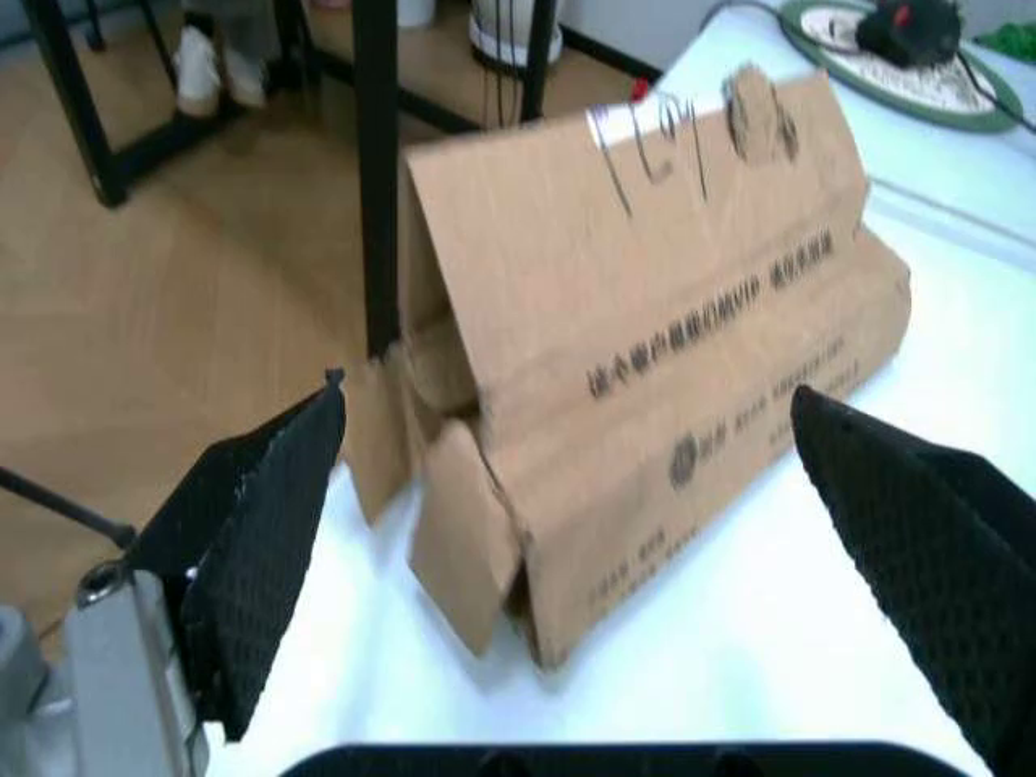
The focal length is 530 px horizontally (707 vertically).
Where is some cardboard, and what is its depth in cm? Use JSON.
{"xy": [620, 306], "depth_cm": 14.8}
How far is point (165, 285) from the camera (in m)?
1.268
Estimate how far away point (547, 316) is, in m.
0.137
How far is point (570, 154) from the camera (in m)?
0.150
